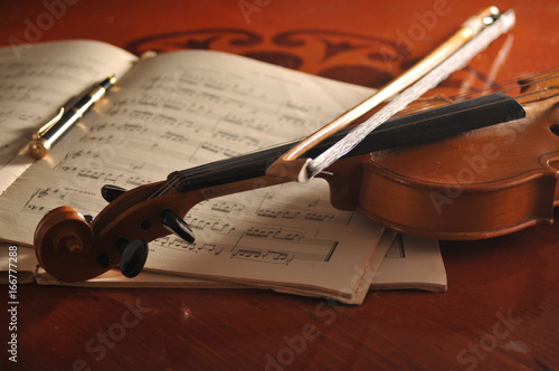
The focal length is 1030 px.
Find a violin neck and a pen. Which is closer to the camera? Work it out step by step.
Violin neck: at (371, 143), depth ≈ 75.6 cm
Pen: at (66, 120), depth ≈ 89.2 cm
Comparison: 75.6 < 89.2
Closer: violin neck
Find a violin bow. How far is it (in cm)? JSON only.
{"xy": [409, 94], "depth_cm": 83.1}
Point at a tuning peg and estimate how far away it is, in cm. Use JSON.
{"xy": [133, 257], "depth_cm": 67.9}
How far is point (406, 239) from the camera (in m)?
0.76
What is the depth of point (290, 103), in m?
0.95
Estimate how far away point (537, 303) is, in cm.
70.3
